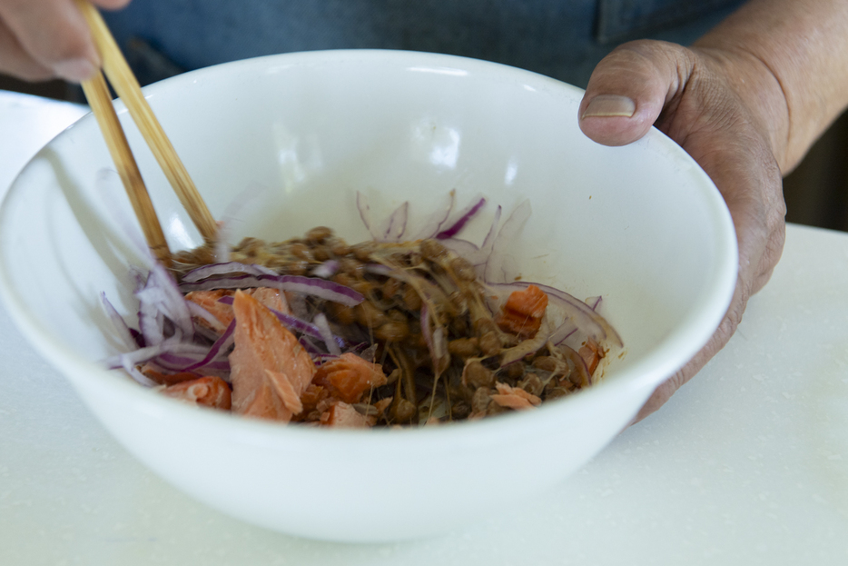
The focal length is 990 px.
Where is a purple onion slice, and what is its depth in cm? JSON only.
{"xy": [226, 271], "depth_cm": 31.1}
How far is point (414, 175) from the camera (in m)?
0.362
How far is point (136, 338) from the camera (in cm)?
29.5
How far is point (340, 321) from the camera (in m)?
0.311
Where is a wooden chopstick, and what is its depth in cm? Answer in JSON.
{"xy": [126, 165], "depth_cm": 29.5}
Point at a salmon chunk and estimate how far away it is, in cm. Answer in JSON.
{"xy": [266, 363], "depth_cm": 27.3}
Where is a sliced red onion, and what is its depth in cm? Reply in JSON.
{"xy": [281, 284], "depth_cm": 30.8}
